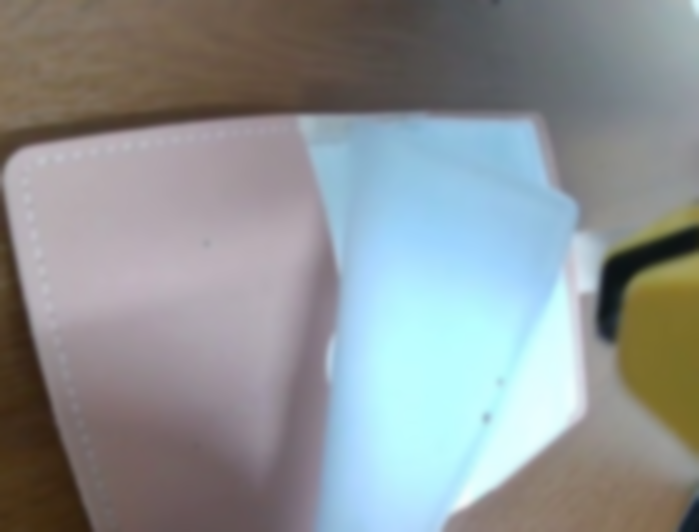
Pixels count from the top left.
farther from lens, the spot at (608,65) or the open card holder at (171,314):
The spot at (608,65).
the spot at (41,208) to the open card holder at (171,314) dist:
3 cm.
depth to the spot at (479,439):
14 cm.
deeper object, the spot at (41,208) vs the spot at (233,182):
The spot at (233,182).
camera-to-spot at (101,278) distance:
9 cm.
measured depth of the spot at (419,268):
13 cm.
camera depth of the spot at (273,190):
11 cm.
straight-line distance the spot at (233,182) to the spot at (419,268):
5 cm.
